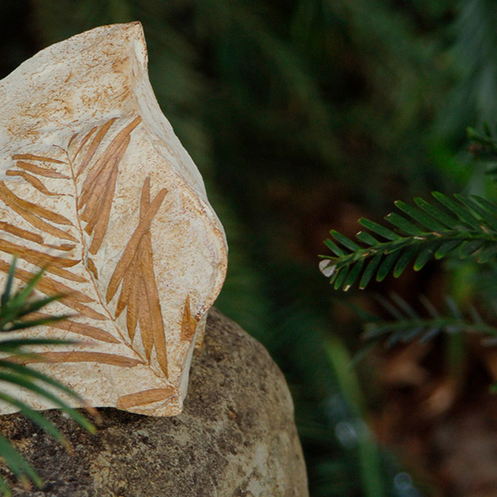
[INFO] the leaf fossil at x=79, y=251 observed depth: 36.2 cm
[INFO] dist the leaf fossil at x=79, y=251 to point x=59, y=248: 0.8 cm
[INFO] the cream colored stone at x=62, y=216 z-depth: 36.3 cm
